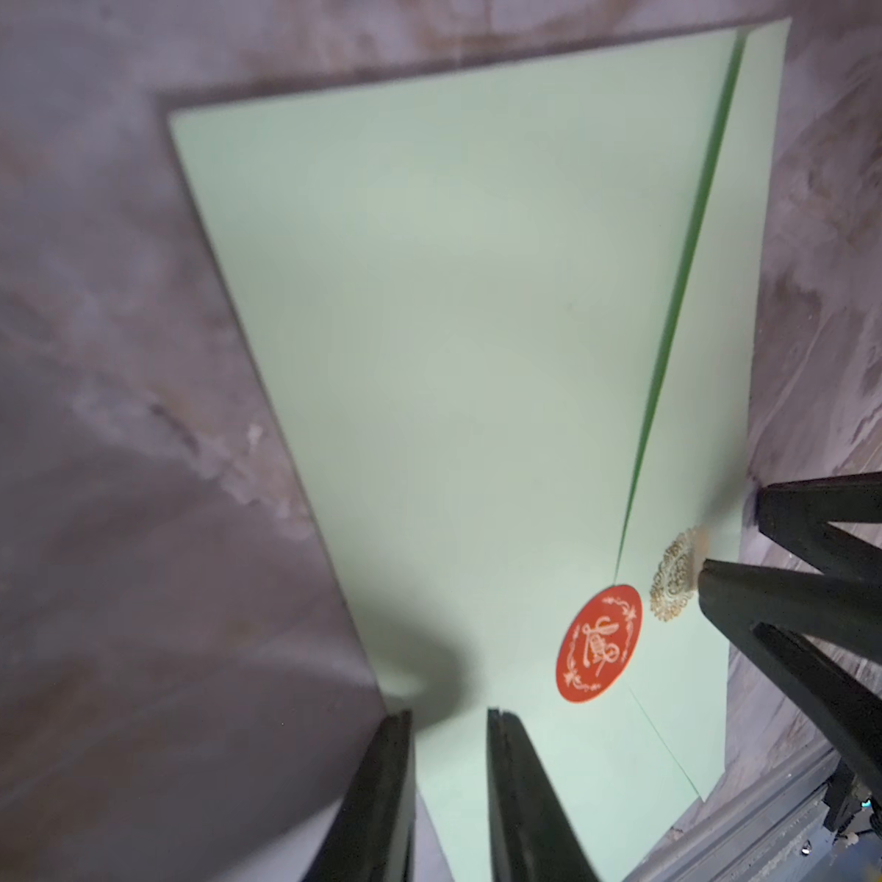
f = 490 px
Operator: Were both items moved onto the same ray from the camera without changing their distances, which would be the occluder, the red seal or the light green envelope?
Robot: The light green envelope
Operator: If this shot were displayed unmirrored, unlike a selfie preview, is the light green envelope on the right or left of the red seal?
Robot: Left
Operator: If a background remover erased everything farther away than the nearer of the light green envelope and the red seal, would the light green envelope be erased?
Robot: No
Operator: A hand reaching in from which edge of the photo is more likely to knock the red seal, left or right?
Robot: Right
